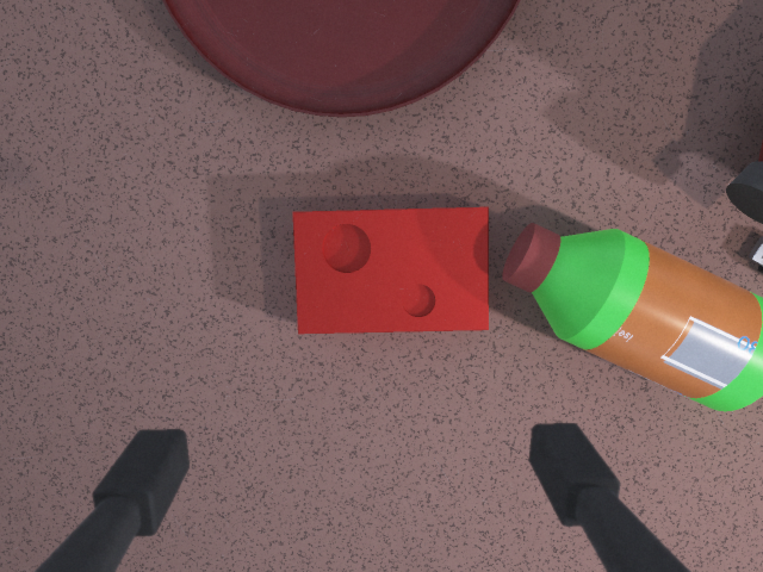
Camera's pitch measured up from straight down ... 7°
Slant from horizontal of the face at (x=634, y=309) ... 5°
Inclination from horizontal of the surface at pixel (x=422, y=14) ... 0°
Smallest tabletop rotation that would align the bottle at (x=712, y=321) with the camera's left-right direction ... 25°
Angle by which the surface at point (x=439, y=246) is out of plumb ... 90°
